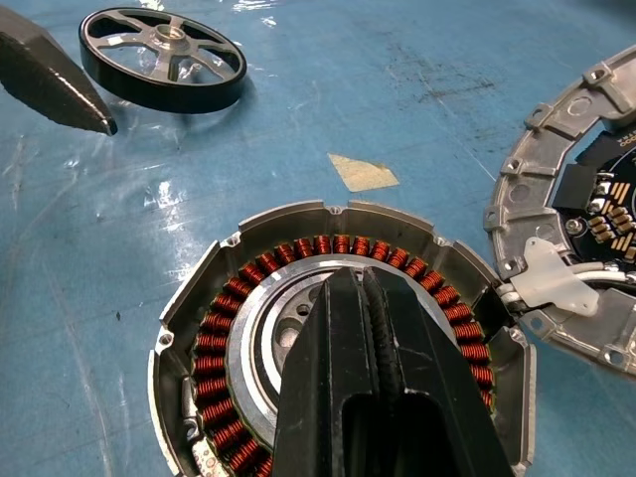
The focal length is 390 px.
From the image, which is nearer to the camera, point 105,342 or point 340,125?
point 105,342

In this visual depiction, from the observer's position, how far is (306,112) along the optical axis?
21.7cm

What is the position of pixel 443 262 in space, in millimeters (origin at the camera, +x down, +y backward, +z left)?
(7, -122, -40)

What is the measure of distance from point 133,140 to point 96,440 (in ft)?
0.456

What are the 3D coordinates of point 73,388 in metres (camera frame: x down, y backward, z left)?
(0.046, -0.121, 0.075)

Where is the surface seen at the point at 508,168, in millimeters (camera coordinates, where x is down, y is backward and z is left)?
(-22, -117, -59)

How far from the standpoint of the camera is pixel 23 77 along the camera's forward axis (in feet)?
0.387

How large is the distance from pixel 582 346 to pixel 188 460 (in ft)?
0.315

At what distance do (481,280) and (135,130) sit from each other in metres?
0.179

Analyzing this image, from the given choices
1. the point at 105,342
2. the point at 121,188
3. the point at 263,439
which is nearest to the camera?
the point at 263,439

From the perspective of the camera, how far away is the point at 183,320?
105mm

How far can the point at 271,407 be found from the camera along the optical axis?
94mm

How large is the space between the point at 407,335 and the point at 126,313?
0.107 metres

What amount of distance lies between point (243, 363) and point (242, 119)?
14.8cm

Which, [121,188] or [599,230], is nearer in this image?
[599,230]

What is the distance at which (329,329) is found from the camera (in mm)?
69

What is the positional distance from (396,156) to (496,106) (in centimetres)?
8.4

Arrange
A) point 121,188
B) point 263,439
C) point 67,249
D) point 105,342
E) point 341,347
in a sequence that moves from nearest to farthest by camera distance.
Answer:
1. point 341,347
2. point 263,439
3. point 105,342
4. point 67,249
5. point 121,188

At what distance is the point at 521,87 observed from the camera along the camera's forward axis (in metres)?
0.245

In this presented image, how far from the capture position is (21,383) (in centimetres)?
12.1

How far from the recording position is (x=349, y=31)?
0.289 metres

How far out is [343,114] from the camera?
0.218 m

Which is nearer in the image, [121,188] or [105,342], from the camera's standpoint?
[105,342]
